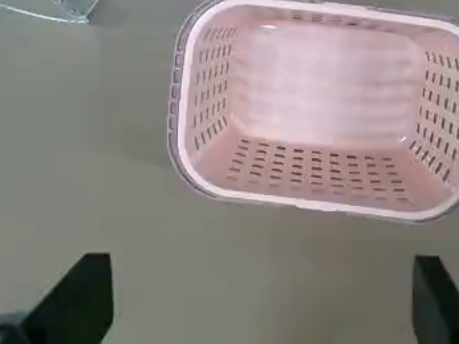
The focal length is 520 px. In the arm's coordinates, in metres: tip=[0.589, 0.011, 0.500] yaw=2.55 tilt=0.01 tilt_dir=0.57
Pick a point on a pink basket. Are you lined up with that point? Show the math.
Pink basket: at (317, 169)
Going straight down, the gripper lands at: (294, 83)
Offset right in the image ≈ 0.028 m
Offset up in the image ≈ -0.091 m
Image right, in the arm's axes = (cos(yaw), sin(yaw)) = (cos(2.55), sin(2.55)) = (-0.830, 0.558)
Image up, in the arm's axes = (-sin(yaw), cos(yaw)) = (-0.558, -0.830)
Move = offset right × image right + offset up × image up = 0.028 × (-0.830, 0.558) + (-0.091) × (-0.558, -0.830) = (0.028, 0.091) m
Goal = tip + move = (0.589, 0.011) + (0.028, 0.091) = (0.617, 0.102) m
Distance to move = √(0.028² + 0.091²) = 0.095 m
Lined up (within 0.02 m)? 0.095 ≥ 0.02, so no
